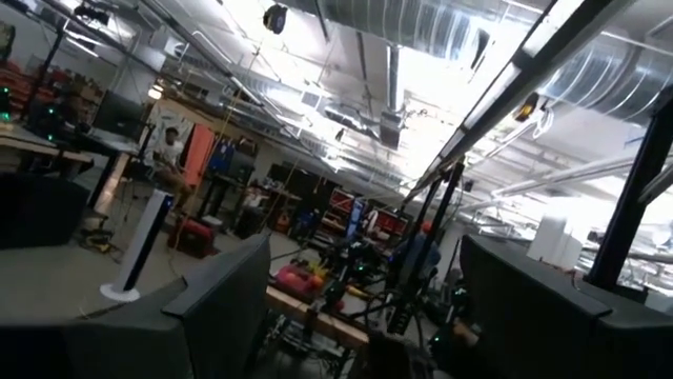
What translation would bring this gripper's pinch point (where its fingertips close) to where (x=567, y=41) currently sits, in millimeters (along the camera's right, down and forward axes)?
(882, -606, 1202)

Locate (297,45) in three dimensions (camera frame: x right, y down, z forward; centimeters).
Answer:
(-57.4, -203.1, 470.8)

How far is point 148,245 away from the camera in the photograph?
284.5cm

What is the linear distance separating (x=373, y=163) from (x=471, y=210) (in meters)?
1.788

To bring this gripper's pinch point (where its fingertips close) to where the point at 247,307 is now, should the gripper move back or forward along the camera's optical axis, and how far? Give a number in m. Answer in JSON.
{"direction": "back", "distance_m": 0.024}

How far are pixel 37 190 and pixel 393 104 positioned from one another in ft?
12.534

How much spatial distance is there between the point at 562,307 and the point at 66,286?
11.158 ft

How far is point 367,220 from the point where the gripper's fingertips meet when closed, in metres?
5.345

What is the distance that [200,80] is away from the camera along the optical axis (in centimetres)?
568.5

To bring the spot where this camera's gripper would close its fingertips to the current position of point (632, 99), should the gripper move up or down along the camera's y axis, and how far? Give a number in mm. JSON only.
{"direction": "up", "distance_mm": 612}

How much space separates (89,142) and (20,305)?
6.317 ft

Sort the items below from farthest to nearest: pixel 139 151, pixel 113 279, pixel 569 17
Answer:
pixel 139 151 > pixel 113 279 > pixel 569 17

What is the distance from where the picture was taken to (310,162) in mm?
5961

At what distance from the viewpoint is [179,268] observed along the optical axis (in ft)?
12.773

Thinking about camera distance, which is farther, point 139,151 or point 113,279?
point 139,151

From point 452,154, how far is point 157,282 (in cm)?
314.9

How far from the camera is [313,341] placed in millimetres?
2907

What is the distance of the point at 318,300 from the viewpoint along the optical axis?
1.945 meters

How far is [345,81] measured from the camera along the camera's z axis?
511.1 cm

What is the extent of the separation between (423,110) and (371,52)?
1.063 meters

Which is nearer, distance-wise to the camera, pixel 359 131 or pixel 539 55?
pixel 539 55

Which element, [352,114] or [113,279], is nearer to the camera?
[113,279]

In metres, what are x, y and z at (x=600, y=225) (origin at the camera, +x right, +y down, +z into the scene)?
(3.158, 0.402, 4.053)

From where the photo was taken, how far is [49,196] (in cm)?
287.5

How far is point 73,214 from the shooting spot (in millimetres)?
3142

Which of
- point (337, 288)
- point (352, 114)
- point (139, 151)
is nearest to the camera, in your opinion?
point (337, 288)

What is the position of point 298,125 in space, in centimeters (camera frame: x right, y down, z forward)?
(-70.9, -116.8, 598.6)
